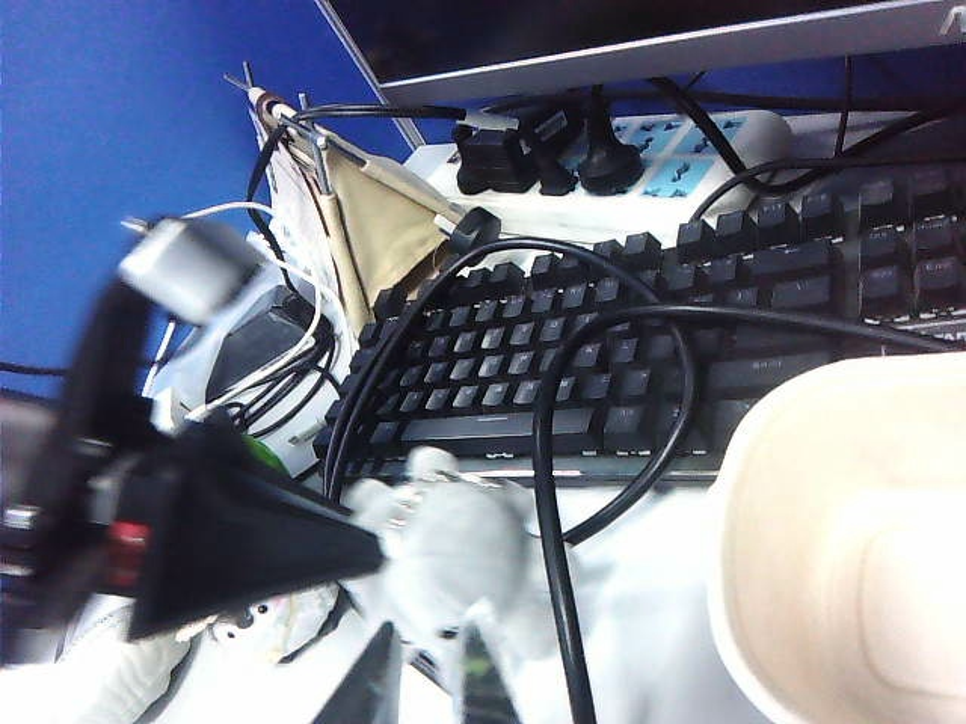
<question>how far r the fingers from the black keyboard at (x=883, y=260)
1) 56.5 cm 2) 25.5 cm 3) 37.9 cm</question>
<answer>2</answer>
<question>lateral offset of the power strip from the end effector's fingertips.
1) left by 11.7 cm 2) right by 11.7 cm</question>
<answer>2</answer>
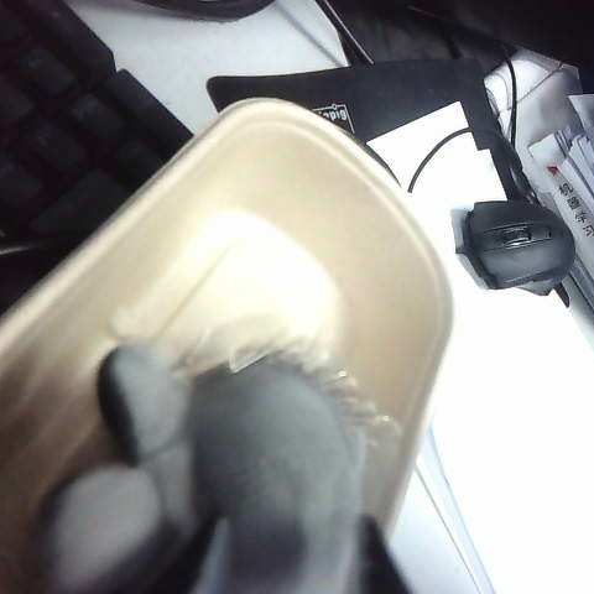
<question>how far r the fingers from the keyboard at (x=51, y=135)
1) 6.9 cm 2) 3.4 cm 3) 14.2 cm 4) 1.6 cm</question>
<answer>3</answer>
